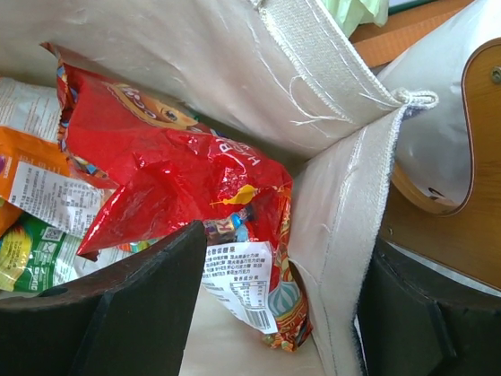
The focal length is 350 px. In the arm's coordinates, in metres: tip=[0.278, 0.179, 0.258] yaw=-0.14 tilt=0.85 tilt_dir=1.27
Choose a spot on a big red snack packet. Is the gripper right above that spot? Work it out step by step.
Big red snack packet: pixel (177, 174)
Where the gripper would land: (261, 214)
Offset right in the image ≈ -0.043 m
Offset up in the image ≈ 0.023 m
Image right, in the arm's axes = (cos(yaw), sin(yaw)) = (cos(-0.14), sin(-0.14)) = (0.990, -0.140)
Image up, in the arm's axes = (-sin(yaw), cos(yaw)) = (0.140, 0.990)
Move = offset right × image right + offset up × image up = -0.043 × (0.990, -0.140) + 0.023 × (0.140, 0.990) = (-0.039, 0.029) m
New position = tip + move = (0.278, 0.179) + (-0.039, 0.029) = (0.239, 0.208) m
Distance to move = √((-0.039)² + 0.029²) = 0.049 m
Lined up (within 0.02 m)? 0.049 ≥ 0.02, so no
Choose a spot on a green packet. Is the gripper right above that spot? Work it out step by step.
Green packet: pixel (36, 259)
Where the gripper would land: (261, 214)
Offset right in the image ≈ -0.156 m
Offset up in the image ≈ -0.038 m
Image right, in the arm's axes = (cos(yaw), sin(yaw)) = (cos(-0.14), sin(-0.14)) = (0.990, -0.140)
Image up, in the arm's axes = (-sin(yaw), cos(yaw)) = (0.140, 0.990)
Move = offset right × image right + offset up × image up = -0.156 × (0.990, -0.140) + (-0.038) × (0.140, 0.990) = (-0.160, -0.016) m
New position = tip + move = (0.278, 0.179) + (-0.160, -0.016) = (0.118, 0.163) m
Distance to move = √((-0.160)² + (-0.016)²) = 0.161 m
Lined up (within 0.02 m)? 0.161 ≥ 0.02, so no
